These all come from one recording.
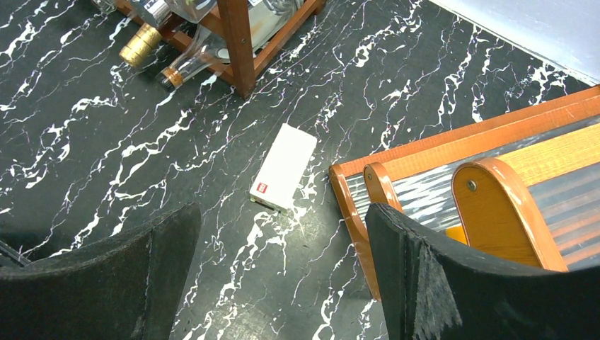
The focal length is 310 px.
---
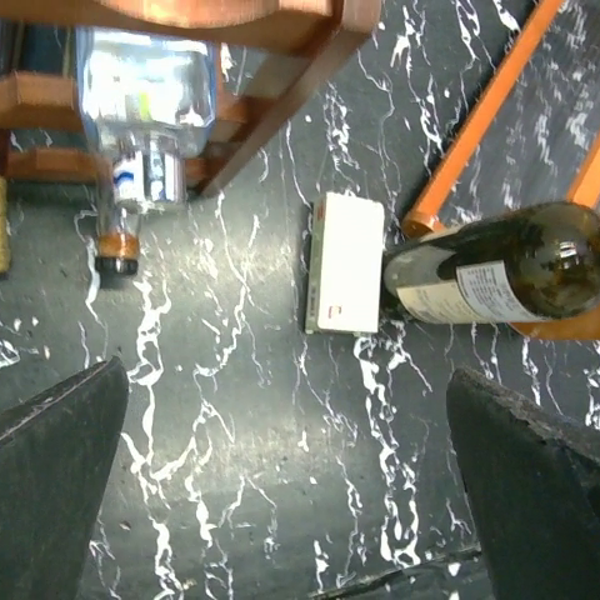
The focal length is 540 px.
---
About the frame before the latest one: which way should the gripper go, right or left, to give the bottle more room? Right.
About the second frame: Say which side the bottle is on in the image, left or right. Right.
